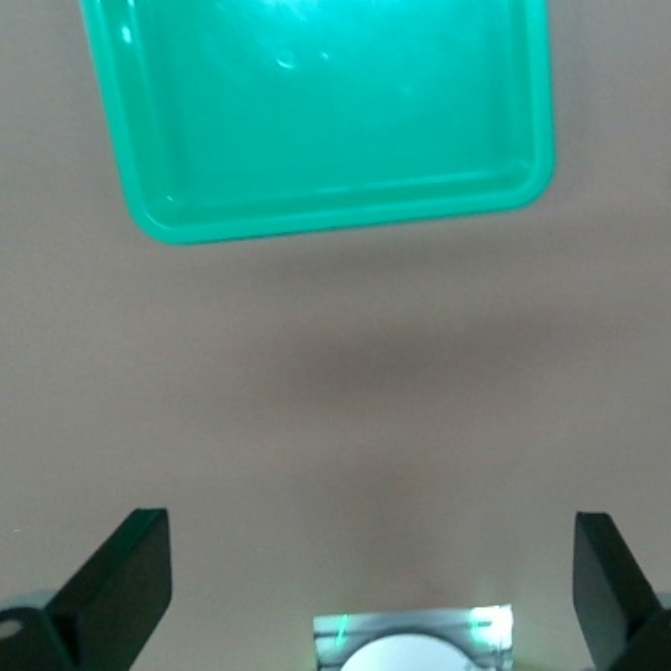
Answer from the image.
**Question:** Give the horizontal offset in the image from the fingertips to the green tray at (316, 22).
**Answer:** Left 2.7 in.

**Question:** I need the approach-axis distance from the fingertips to the green tray.
**Answer:** 14.8 in.

